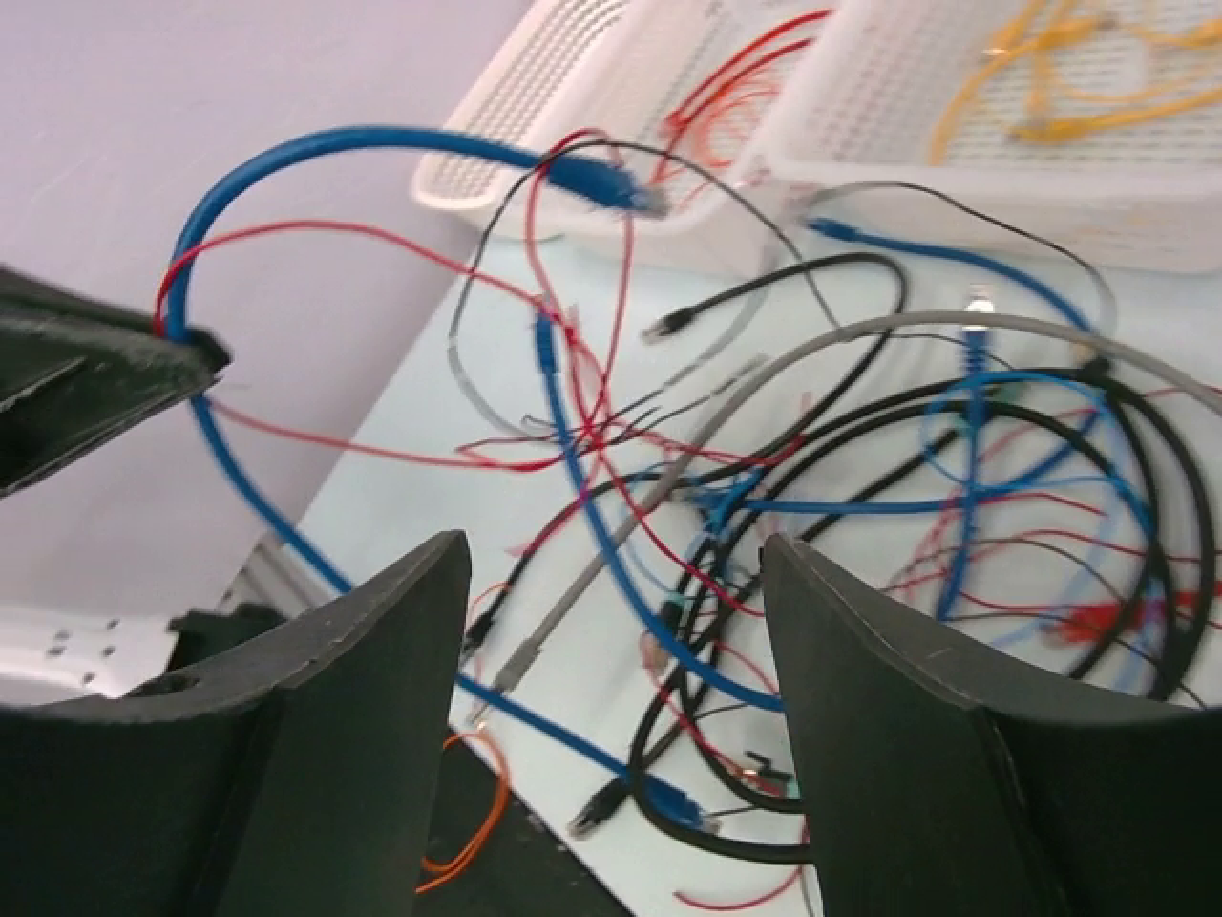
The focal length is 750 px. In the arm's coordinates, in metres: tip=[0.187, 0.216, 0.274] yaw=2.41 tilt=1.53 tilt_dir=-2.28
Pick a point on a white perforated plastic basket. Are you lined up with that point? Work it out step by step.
White perforated plastic basket: pixel (1131, 195)
Where the gripper would land if it went straight down: (973, 792)
Gap right in the image ≈ 0.139 m
Gap up in the image ≈ 0.182 m
Image right, in the arm's axes = (cos(yaw), sin(yaw)) = (cos(2.41), sin(2.41)) = (-0.744, 0.668)
Image up, in the arm's axes = (-sin(yaw), cos(yaw)) = (-0.668, -0.744)
Move = gap right × image right + gap up × image up = 0.139 × (-0.744, 0.668) + 0.182 × (-0.668, -0.744) = (-0.225, -0.043) m
New position = tip + move = (0.187, 0.216) + (-0.225, -0.043) = (-0.038, 0.173) m
Length of the move = √((-0.225)² + (-0.043)²) = 0.229 m
Lined up (within 0.02 m)? 0.229 ≥ 0.02, so no
